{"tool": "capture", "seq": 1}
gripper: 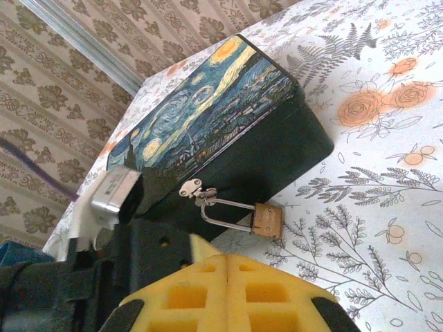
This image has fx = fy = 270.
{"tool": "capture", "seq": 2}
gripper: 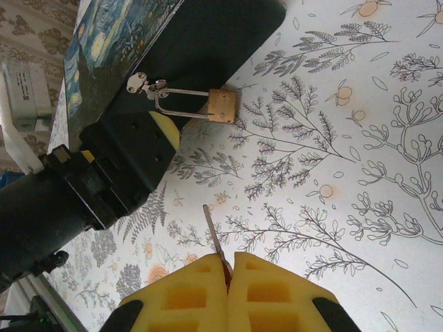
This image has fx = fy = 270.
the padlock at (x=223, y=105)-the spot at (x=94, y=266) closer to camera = the padlock at (x=223, y=105)
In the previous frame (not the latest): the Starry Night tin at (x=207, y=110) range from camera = 270 mm
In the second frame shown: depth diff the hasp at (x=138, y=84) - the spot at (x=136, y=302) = 157 mm
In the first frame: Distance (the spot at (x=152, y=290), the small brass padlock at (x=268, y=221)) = 180 mm
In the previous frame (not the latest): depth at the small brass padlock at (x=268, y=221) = 239 mm
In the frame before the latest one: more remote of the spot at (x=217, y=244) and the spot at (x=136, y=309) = the spot at (x=217, y=244)
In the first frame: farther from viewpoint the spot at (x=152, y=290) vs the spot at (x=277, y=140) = the spot at (x=277, y=140)
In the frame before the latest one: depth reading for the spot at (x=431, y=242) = 172 mm
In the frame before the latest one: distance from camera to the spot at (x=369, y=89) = 267 mm
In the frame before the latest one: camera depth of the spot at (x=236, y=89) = 257 mm
